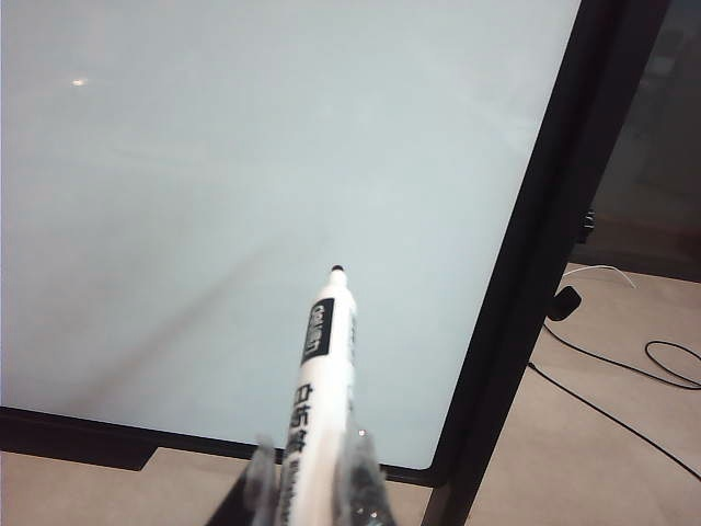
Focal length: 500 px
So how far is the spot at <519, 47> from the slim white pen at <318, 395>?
~217 millimetres

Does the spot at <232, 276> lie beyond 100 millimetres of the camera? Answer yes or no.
Yes

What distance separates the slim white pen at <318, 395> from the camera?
~115 millimetres

